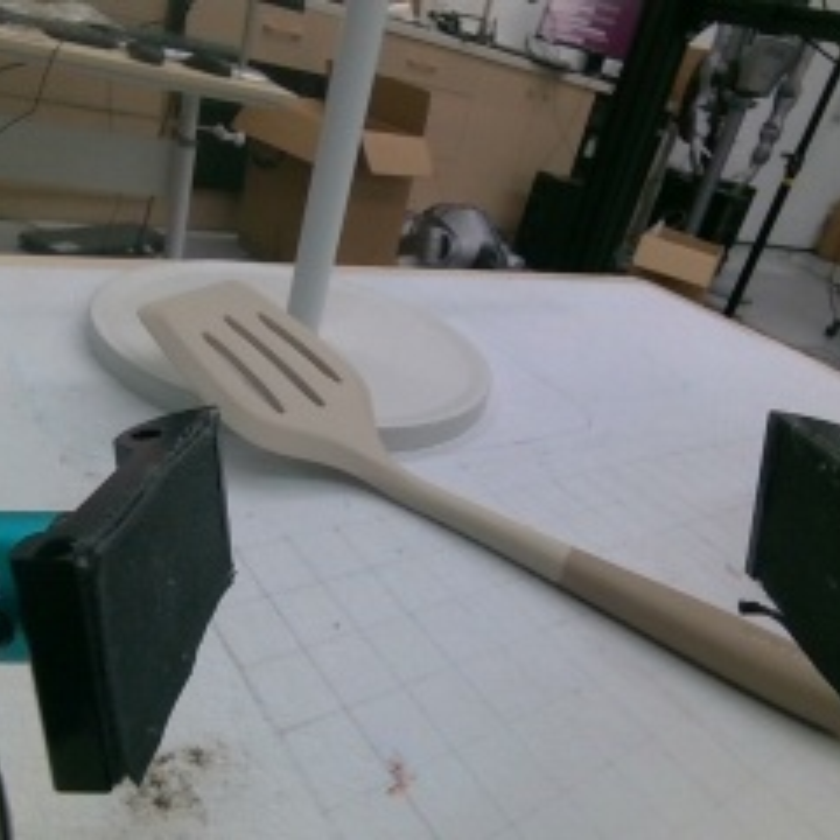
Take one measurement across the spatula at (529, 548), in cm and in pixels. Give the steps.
True span ~ 27.9 cm
Edge pixels: (155, 302), (754, 696)
Span in the image = sqrt((754 - 155)**2 + (696 - 302)**2) = 717 px
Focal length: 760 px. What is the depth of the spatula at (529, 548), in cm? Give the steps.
Distance = focal length * true span / span in the image = 760 * 27.9 / 717 = 29.6 cm
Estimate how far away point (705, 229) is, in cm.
363.2
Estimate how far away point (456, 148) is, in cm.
319.4
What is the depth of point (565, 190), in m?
3.20
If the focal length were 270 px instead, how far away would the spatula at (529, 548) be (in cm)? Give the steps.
Distance = focal length * true span / span in the image = 270 * 27.9 / 717 = 10.5 cm
